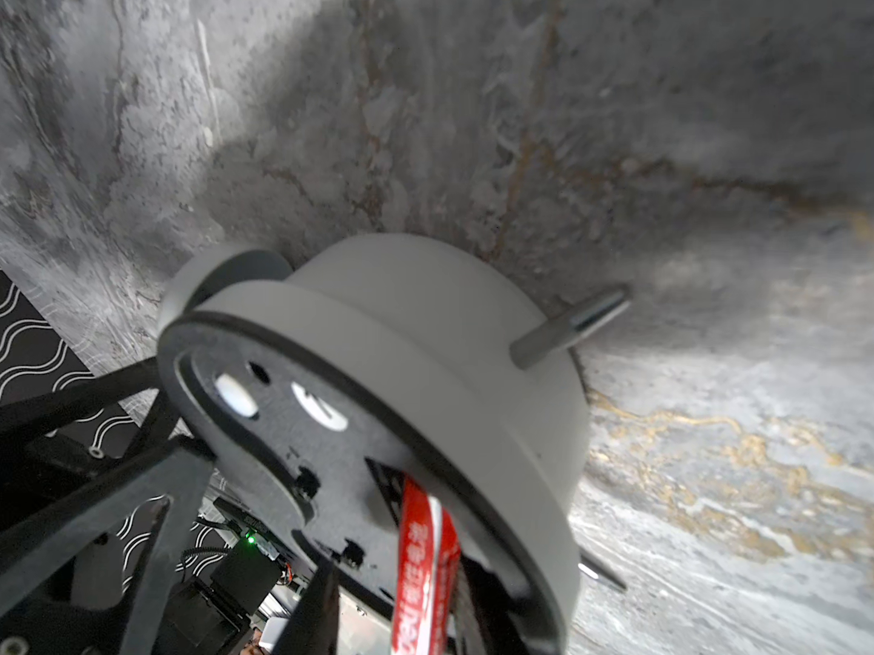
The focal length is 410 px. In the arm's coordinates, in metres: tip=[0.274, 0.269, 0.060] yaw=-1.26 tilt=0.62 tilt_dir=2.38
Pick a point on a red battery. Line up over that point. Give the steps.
Red battery: at (423, 582)
Where the gripper would land: (405, 585)
Offset right in the image ~ 0.006 m
Offset up in the image ~ 0.018 m
Image right, in the arm's axes = (cos(yaw), sin(yaw)) = (cos(-1.26), sin(-1.26)) = (0.306, -0.952)
Image up, in the arm's axes = (-sin(yaw), cos(yaw)) = (0.952, 0.306)
Move = offset right * image right + offset up * image up = 0.006 * (0.306, -0.952) + 0.018 * (0.952, 0.306) = (0.019, 0.000) m
Target = tip + move = (0.274, 0.269) + (0.019, 0.000) = (0.293, 0.269) m
Length of the move = sqrt(0.019**2 + 0.000**2) = 0.019 m
Lined up to begin with (within 0.02 m)? 0.019 < 0.02, so yes
